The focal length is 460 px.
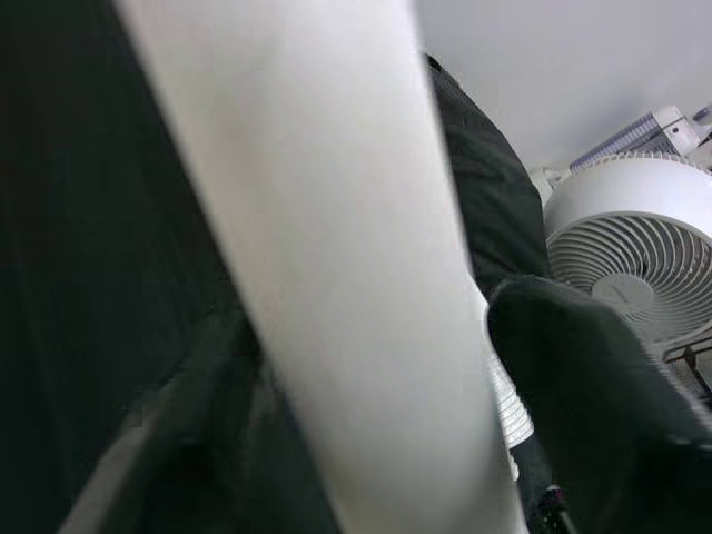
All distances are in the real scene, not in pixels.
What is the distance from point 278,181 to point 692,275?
2.363 feet

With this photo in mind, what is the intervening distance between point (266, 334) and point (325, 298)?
1.5 centimetres

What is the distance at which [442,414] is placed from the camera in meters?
0.073

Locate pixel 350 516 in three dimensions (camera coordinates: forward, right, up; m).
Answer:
(0.083, -0.002, -0.046)

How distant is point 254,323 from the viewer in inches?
2.98

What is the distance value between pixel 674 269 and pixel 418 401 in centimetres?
68.7

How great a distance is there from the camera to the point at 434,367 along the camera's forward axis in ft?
0.232

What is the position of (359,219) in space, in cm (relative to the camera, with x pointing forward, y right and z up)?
(6.3, 0.0, 0.7)

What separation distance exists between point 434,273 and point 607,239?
2.118ft

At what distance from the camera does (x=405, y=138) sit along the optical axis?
0.064 m

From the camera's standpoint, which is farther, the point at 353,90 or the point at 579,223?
the point at 579,223

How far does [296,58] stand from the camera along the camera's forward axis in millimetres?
58

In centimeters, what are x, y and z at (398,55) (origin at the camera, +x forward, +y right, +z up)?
(6.3, 0.5, 2.9)

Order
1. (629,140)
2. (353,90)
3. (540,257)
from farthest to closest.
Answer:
1. (629,140)
2. (540,257)
3. (353,90)

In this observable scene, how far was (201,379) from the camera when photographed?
0.064m

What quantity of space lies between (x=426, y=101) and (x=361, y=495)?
66mm

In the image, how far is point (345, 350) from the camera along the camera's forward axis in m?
0.068

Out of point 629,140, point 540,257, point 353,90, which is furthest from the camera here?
point 629,140

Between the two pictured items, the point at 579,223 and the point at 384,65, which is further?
the point at 579,223

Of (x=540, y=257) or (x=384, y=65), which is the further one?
(x=540, y=257)

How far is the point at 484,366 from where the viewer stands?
7.8 cm

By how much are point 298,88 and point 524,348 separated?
0.059 meters

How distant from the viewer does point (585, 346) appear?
0.068 metres
